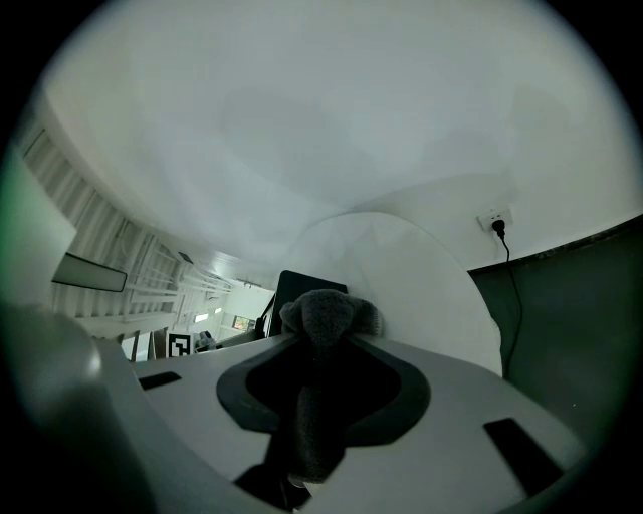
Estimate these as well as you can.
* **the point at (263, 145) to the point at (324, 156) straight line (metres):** 0.130
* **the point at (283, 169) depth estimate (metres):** 0.320
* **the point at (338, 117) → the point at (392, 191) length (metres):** 0.201
